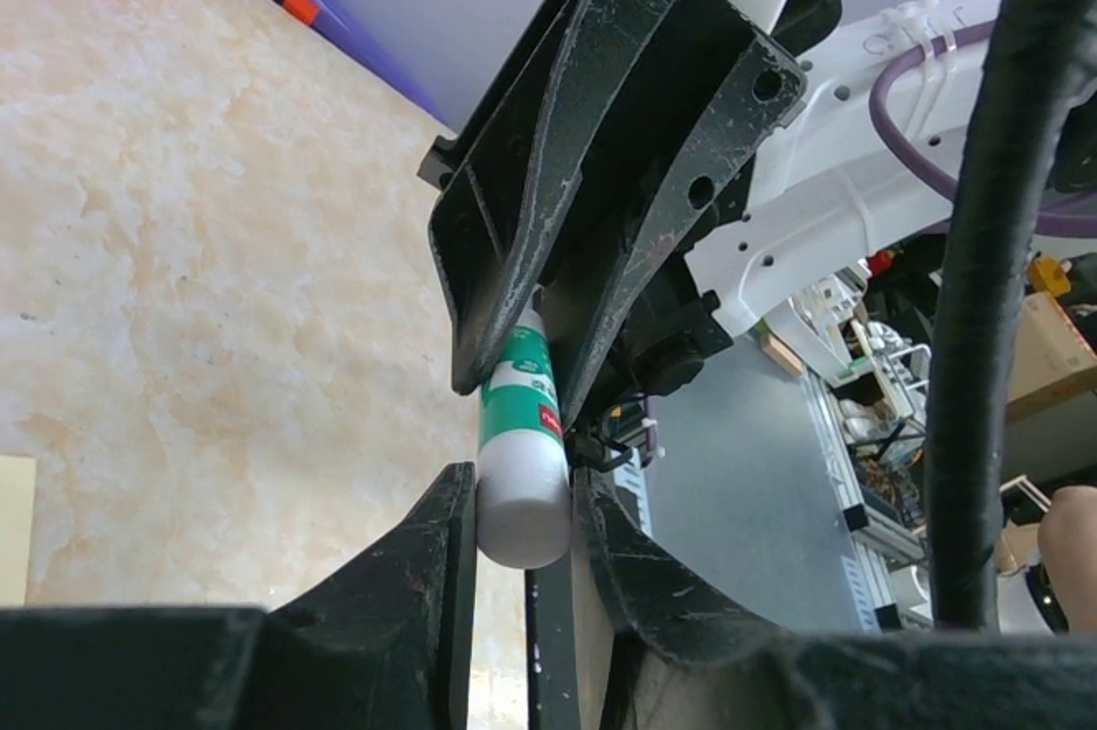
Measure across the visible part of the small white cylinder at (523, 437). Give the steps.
Physical span ≈ 1.7 cm
Endpoints: (480, 437), (561, 437)
Span in the image = 561 - 480 = 81 px
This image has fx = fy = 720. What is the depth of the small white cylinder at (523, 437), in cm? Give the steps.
Distance from the camera = focal length * physical span / span in the image = 720 * 1.7 / 81 = 15.1 cm
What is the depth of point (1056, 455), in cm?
403.7
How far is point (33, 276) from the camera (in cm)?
33.2
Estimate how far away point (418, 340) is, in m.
0.498
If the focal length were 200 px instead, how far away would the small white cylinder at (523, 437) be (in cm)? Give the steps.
Distance from the camera = focal length * physical span / span in the image = 200 * 1.7 / 81 = 4.2 cm
